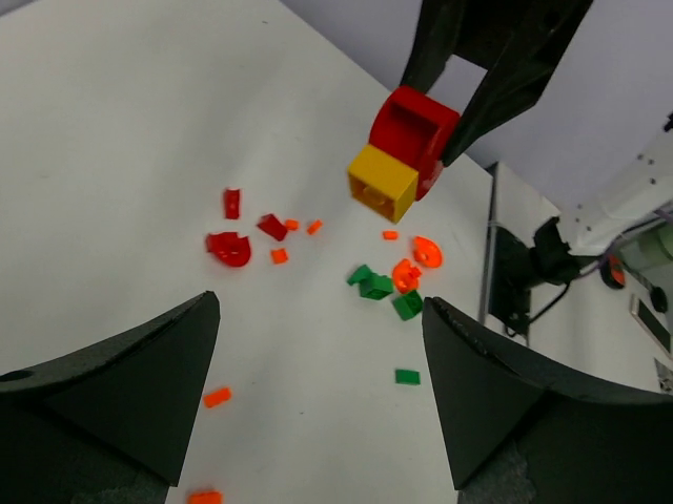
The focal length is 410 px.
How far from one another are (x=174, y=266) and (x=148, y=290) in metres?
0.04

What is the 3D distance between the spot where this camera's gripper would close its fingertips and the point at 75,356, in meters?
0.08

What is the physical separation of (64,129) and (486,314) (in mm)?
595

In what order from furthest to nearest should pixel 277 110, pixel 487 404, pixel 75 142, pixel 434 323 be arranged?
1. pixel 277 110
2. pixel 75 142
3. pixel 434 323
4. pixel 487 404

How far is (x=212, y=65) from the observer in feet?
1.84

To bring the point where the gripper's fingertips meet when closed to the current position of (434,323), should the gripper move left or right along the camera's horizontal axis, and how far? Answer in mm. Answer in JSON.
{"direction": "right", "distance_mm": 39}

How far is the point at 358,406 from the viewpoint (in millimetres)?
455

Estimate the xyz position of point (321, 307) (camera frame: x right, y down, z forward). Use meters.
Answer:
(-0.016, 0.062, 0.485)

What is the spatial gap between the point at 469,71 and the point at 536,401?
2.622 ft

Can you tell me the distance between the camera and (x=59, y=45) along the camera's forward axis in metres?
0.45

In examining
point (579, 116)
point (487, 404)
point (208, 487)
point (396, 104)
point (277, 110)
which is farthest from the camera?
point (579, 116)

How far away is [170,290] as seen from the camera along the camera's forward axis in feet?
1.32

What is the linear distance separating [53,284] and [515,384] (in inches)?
15.33

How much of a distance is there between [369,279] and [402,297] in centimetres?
5.5

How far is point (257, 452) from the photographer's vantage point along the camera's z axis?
379mm

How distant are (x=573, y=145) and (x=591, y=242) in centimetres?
34.4

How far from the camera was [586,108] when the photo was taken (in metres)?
0.74

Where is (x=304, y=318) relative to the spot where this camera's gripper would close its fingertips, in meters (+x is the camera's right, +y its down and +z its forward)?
(-0.029, 0.055, 0.317)

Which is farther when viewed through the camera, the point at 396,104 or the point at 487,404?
the point at 396,104

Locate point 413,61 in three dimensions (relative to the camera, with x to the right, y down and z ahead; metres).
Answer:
(0.042, -0.103, 0.218)

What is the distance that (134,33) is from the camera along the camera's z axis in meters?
0.51

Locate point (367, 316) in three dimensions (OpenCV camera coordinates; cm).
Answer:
(4.1, 7.8, 51.7)

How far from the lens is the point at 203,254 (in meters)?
0.43

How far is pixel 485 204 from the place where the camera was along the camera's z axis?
0.79m

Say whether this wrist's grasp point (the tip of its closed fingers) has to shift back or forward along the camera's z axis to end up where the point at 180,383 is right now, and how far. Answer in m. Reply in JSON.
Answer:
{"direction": "back", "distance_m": 0.033}

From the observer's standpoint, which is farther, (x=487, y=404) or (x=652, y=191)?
(x=652, y=191)

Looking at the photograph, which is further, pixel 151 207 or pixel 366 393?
pixel 366 393
